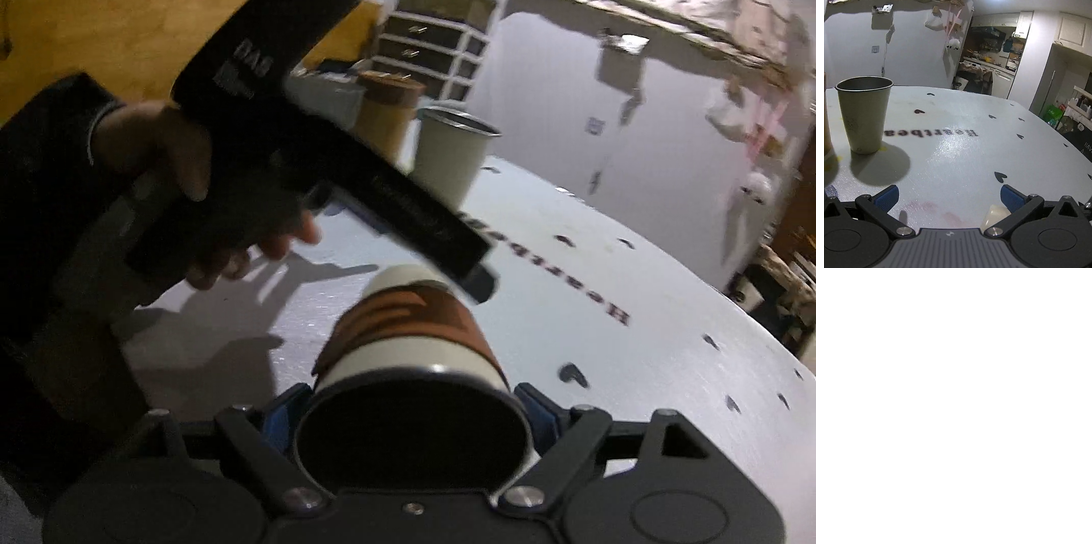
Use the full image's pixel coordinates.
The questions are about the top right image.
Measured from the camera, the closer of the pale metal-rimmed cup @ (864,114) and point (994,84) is the pale metal-rimmed cup @ (864,114).
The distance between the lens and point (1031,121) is 59.4cm.
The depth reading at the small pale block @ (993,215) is 17.1cm.
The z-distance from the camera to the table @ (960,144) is 29.4cm.
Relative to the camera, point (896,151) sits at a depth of 22.7cm.
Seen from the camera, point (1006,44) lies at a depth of 255.8cm.
